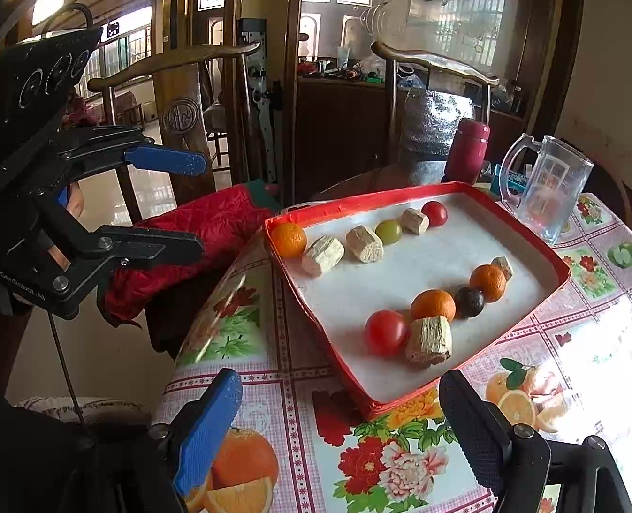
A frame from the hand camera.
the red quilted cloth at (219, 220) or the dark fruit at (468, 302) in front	the dark fruit
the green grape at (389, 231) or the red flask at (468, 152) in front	the green grape
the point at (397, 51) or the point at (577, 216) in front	the point at (577, 216)
